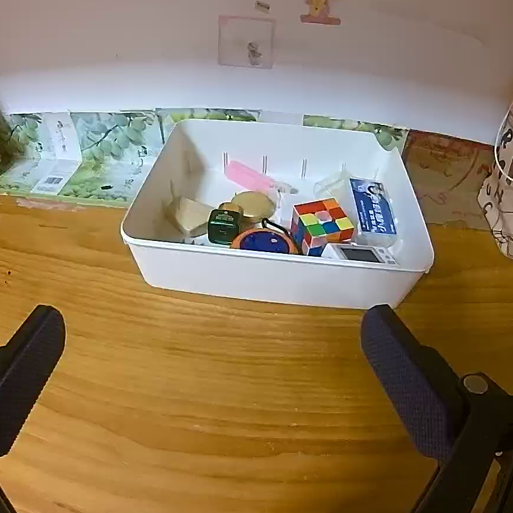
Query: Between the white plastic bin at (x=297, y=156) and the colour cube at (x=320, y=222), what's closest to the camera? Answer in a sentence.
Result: Depth-wise, of the white plastic bin at (x=297, y=156) and the colour cube at (x=320, y=222), the nearer is the colour cube.
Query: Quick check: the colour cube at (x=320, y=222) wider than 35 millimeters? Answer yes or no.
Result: yes
